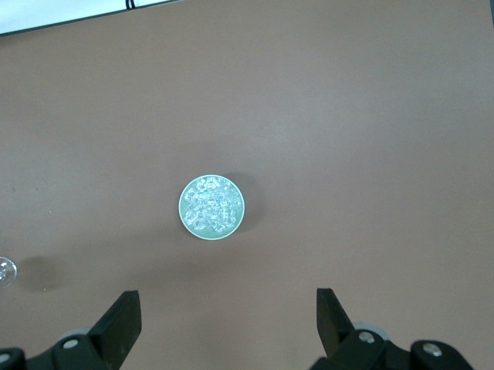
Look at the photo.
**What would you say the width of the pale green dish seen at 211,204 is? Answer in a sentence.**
For the pale green dish seen at 211,204, the width is 13.4 cm.

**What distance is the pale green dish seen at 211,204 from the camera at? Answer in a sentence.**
The pale green dish seen at 211,204 has a depth from the camera of 62.8 cm.

